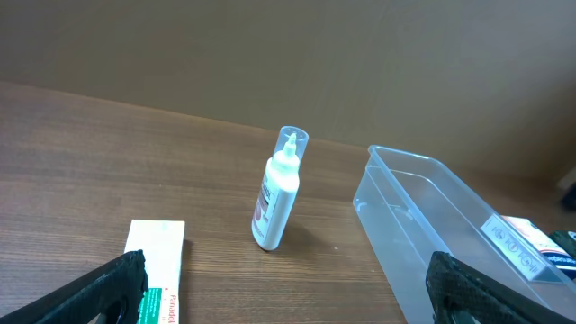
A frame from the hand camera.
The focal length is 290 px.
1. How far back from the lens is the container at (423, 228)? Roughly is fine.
29 cm.
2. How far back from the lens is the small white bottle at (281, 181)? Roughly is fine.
29 cm.
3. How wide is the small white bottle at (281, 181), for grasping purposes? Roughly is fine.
4 cm.
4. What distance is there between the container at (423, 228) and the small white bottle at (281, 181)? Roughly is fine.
15 cm.
